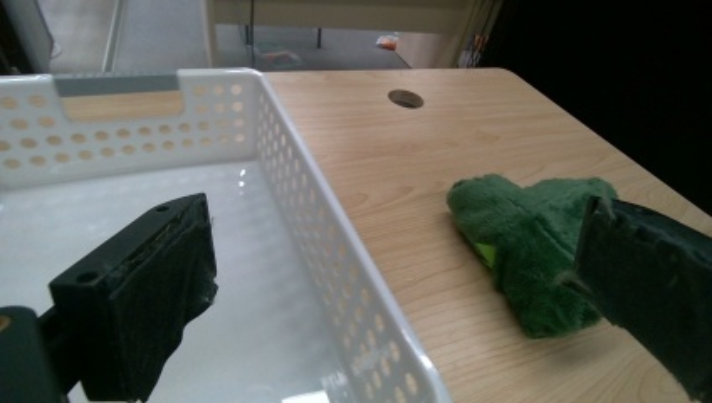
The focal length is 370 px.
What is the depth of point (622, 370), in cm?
25.4
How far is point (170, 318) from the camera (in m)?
0.07
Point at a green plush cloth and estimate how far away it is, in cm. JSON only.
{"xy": [518, 222], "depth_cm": 26.0}
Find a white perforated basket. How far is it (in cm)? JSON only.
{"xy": [303, 334], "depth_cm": 23.2}
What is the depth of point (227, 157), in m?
0.34
